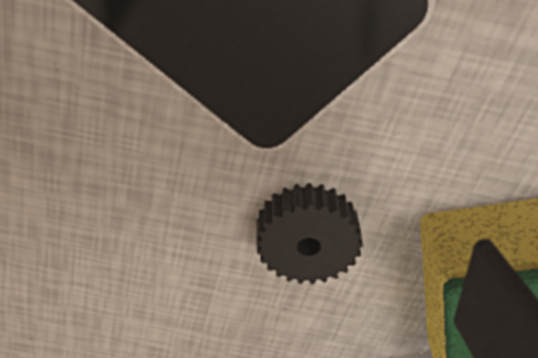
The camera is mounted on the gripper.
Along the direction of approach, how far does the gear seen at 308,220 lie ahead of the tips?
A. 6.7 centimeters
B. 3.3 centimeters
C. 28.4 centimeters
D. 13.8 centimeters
A
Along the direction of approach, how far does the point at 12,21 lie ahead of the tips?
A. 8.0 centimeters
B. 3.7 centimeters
A
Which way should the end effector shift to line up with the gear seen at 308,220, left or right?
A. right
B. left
A
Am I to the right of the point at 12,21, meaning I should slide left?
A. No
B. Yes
B
